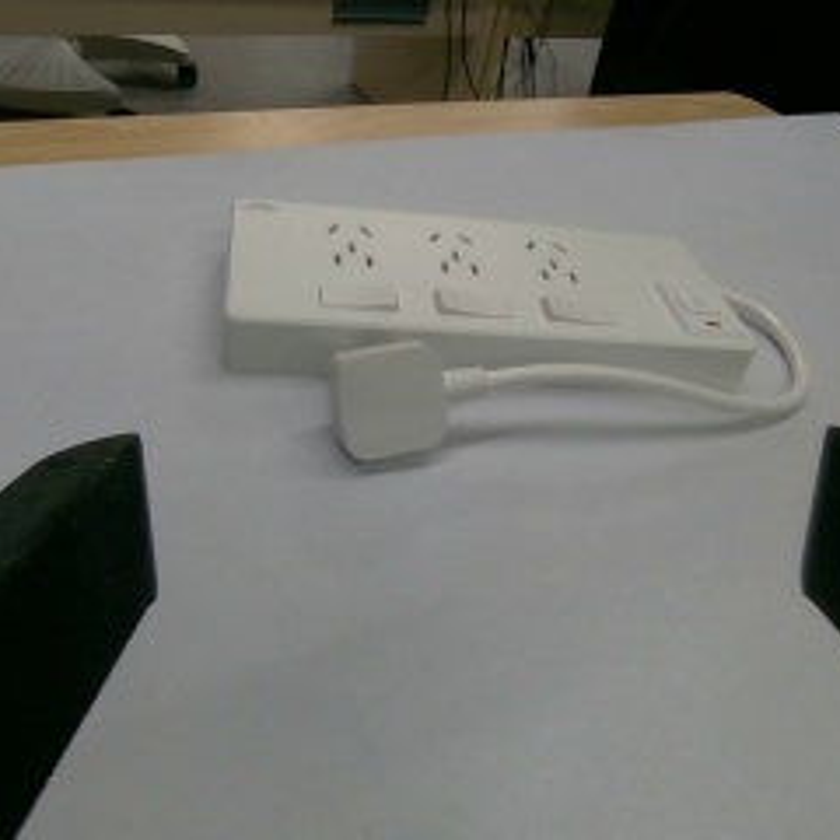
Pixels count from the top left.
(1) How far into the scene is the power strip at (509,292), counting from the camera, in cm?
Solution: about 30.6 cm
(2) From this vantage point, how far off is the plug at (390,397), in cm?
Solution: about 24.7 cm
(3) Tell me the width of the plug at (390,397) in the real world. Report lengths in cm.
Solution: about 3.7 cm
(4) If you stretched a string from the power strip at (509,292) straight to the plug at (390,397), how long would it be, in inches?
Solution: about 3.5 in
